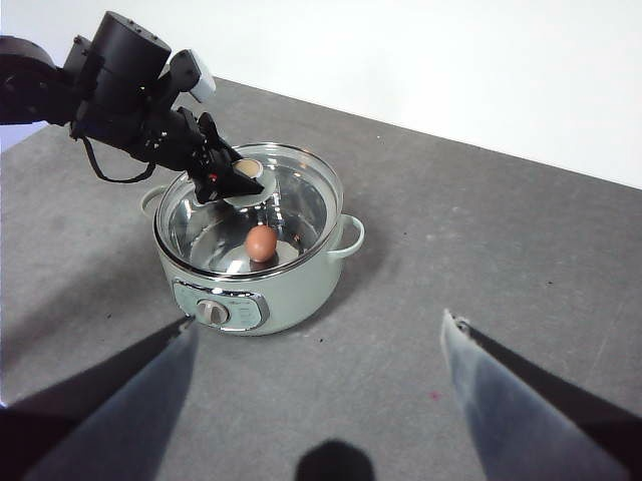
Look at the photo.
<question>Estimate how far point (536,77) lies from point (423,434) in the physical scene. Answer in inches. No need to be exact. Digits only.</question>
<answer>23</answer>
<question>Of the two, point (274,96) and point (125,197), which one is farther back?</question>
<answer>point (274,96)</answer>
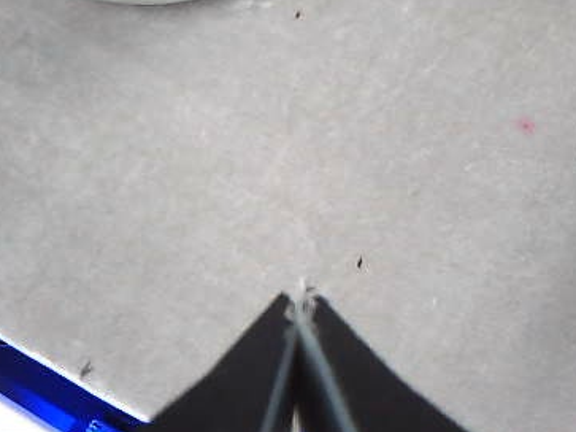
<question>Estimate how far point (122,307) lies from point (221,189) in the physical scene. Answer in inches. No need to be exact. Digits only.</question>
<answer>3</answer>
